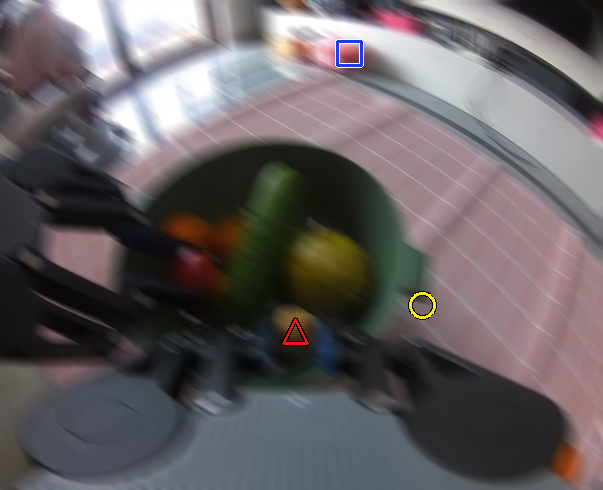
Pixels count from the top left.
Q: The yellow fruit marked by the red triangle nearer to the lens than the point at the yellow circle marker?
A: Yep
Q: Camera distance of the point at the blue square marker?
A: 135.8cm
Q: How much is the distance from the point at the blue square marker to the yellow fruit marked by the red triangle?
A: 176.2cm
